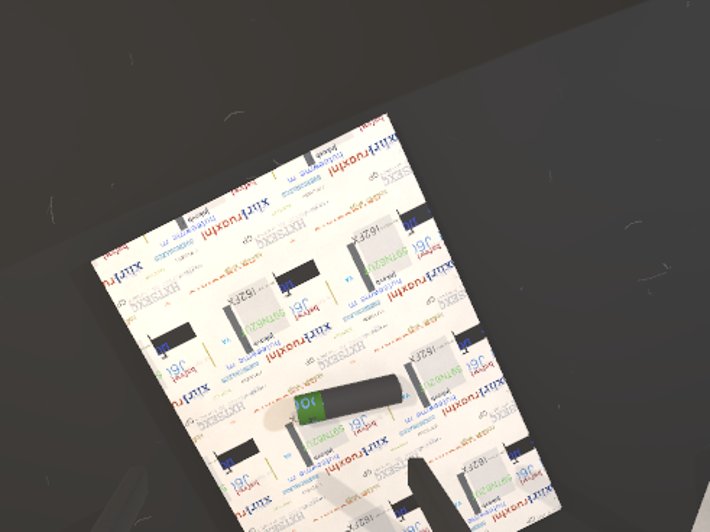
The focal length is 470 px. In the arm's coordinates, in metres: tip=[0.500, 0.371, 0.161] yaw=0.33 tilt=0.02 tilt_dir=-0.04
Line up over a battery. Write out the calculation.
Battery: at (347, 399)
Going straight down, the gripper lands at: (274, 383)
Error right in the image ≈ 0.033 m
Error up in the image ≈ -0.004 m
Image right, in the arm's axes = (cos(yaw), sin(yaw)) = (cos(0.33), sin(0.33)) = (0.946, 0.324)
Image up, in the arm's axes = (-sin(yaw), cos(yaw)) = (-0.324, 0.946)
Move = error right × image right + error up × image up = 0.033 × (0.946, 0.324) + (-0.004) × (-0.324, 0.946) = (0.033, 0.007) m
New position = tip + move = (0.500, 0.371) + (0.033, 0.007) = (0.533, 0.378) m
Distance to move = √(0.033² + 0.007²) = 0.034 m
Lined up before moving (within 0.02 m)? 0.034 ≥ 0.02, so no
